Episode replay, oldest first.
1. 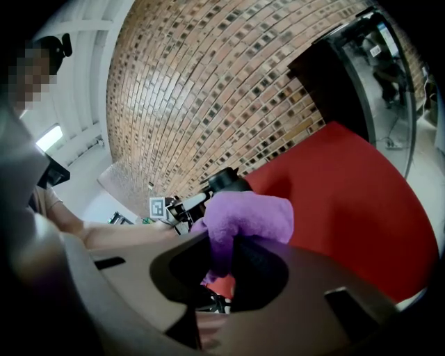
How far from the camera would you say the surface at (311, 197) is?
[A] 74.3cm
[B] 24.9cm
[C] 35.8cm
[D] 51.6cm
[B] 24.9cm

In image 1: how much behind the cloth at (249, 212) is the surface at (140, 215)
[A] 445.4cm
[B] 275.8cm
[A] 445.4cm

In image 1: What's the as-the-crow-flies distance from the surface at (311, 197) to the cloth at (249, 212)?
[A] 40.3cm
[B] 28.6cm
[B] 28.6cm

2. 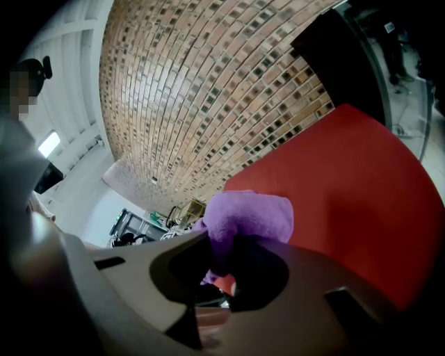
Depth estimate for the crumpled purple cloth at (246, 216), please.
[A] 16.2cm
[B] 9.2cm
[B] 9.2cm

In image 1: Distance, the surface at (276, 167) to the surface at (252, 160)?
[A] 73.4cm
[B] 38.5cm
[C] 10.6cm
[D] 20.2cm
[B] 38.5cm

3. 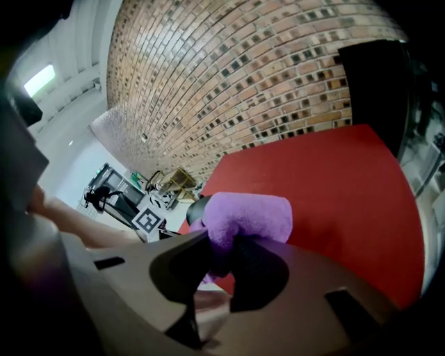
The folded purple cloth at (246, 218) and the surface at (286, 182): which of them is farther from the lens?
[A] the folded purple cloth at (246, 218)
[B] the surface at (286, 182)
[B] the surface at (286, 182)

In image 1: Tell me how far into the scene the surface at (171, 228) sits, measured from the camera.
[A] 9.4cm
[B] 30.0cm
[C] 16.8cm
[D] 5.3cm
[B] 30.0cm

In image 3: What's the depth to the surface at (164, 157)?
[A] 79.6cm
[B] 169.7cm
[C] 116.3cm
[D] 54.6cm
[B] 169.7cm

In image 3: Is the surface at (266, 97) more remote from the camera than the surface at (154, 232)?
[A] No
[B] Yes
[B] Yes

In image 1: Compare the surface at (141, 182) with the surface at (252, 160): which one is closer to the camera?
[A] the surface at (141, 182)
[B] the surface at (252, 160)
[B] the surface at (252, 160)

